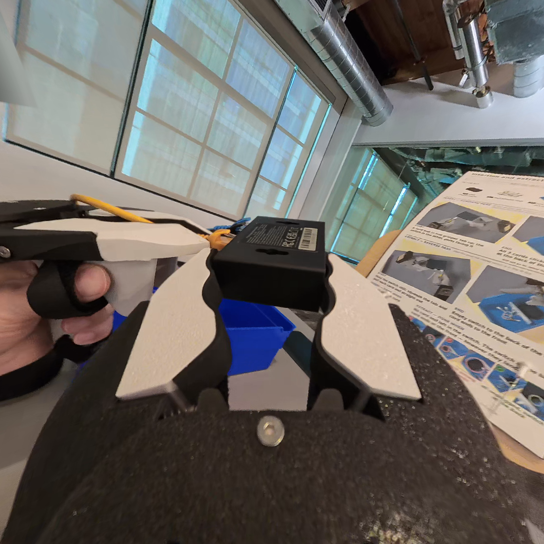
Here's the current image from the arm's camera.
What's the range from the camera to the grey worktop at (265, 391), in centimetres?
38 centimetres.

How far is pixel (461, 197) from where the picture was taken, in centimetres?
45 centimetres.

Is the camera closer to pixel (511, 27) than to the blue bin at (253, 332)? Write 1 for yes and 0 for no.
0

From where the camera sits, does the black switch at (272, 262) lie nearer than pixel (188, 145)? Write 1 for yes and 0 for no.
1

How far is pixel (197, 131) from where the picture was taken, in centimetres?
254 centimetres.

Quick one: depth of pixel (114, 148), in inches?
87 inches.

